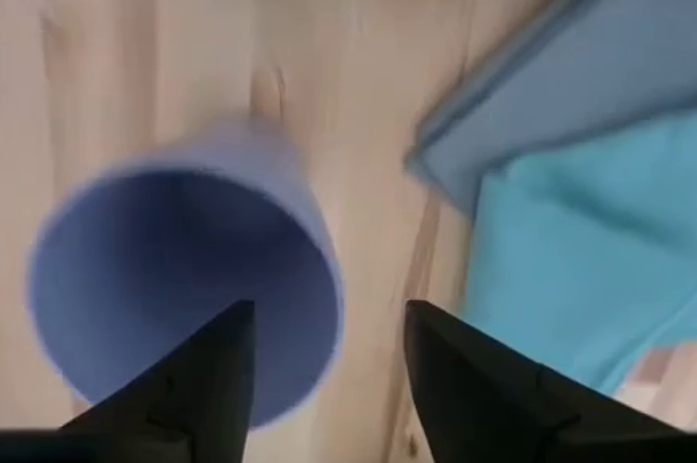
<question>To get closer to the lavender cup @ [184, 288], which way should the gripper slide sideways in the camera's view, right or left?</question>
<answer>left</answer>
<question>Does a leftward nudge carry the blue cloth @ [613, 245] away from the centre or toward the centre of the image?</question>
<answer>toward the centre</answer>
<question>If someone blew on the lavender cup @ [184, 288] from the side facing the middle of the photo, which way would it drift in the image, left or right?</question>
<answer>left</answer>
